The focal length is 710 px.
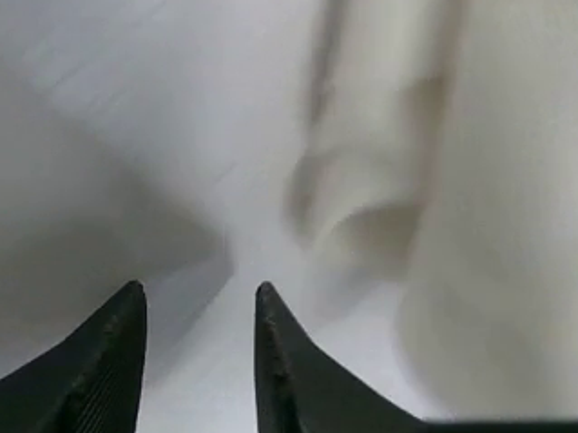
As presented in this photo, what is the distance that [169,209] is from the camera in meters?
0.143

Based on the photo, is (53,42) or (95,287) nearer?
(53,42)

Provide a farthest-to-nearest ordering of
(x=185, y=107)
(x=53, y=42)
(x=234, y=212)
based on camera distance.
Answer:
(x=234, y=212) → (x=185, y=107) → (x=53, y=42)

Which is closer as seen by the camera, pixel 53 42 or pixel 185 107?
pixel 53 42

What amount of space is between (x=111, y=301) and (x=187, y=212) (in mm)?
28

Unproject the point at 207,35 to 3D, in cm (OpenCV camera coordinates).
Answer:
(-1.5, -3.3, 13.0)

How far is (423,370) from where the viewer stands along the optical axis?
16.6 centimetres

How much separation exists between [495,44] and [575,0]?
1.4 cm

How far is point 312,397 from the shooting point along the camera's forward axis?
0.087 meters

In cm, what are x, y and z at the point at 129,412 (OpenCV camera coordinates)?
(-2.7, 3.3, 11.9)

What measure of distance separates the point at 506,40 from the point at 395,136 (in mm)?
31

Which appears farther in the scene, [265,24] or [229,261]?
[229,261]

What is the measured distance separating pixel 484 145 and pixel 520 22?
2.3 centimetres

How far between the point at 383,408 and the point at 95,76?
0.240ft

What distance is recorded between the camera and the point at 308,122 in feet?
0.511

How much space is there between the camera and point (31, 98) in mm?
115

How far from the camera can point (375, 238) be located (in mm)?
169

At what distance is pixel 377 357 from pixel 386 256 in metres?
0.056

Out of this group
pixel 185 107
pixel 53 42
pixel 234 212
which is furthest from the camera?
pixel 234 212

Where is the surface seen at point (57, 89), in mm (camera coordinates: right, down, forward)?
(-39, -21, 116)

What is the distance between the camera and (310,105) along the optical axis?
0.154 metres

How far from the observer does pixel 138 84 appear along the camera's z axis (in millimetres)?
126

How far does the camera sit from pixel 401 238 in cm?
17.0
